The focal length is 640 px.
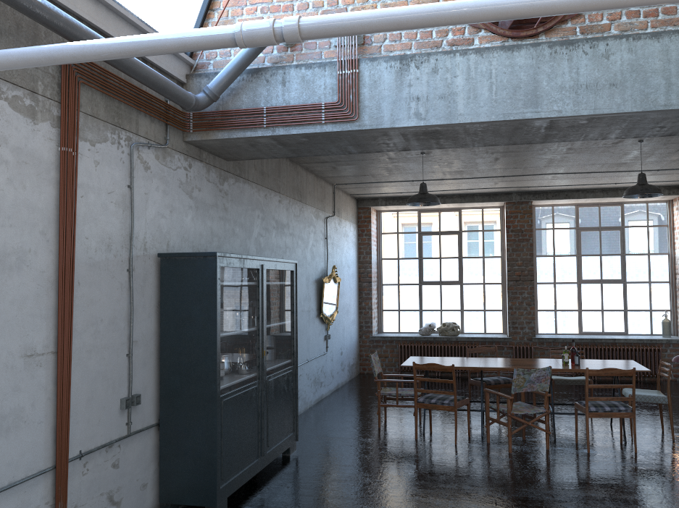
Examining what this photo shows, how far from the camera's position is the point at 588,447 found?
24.6 feet

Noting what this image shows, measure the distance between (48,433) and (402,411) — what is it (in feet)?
21.4

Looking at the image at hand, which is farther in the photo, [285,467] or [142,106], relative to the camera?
[285,467]

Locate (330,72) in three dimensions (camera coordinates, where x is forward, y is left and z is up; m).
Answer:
(6.00, 0.09, 1.70)

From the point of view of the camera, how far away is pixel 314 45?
20.2 ft

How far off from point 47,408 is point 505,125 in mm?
4362

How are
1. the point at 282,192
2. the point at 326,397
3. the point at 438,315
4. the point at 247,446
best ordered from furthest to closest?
1. the point at 438,315
2. the point at 326,397
3. the point at 282,192
4. the point at 247,446

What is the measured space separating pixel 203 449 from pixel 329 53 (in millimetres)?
3795

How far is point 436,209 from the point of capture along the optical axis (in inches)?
580

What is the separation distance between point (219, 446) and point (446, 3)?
14.2ft

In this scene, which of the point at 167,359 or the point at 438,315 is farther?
the point at 438,315

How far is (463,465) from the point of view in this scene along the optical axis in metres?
7.04

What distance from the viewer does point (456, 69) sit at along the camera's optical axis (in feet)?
18.8

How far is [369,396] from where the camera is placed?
1132 centimetres

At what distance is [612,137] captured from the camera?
20.7 ft

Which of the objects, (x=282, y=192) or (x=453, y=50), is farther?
(x=282, y=192)

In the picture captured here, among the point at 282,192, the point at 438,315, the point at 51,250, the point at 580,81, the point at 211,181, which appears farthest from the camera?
the point at 438,315

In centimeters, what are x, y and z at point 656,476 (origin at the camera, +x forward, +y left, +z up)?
(658, -324, -228)

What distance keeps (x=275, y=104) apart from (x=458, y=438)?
484 cm

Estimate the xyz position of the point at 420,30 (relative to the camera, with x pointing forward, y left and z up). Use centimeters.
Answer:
(592, -75, 207)

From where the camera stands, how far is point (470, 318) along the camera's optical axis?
47.7ft

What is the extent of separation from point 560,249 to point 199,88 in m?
10.1

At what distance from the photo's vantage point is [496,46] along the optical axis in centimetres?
565
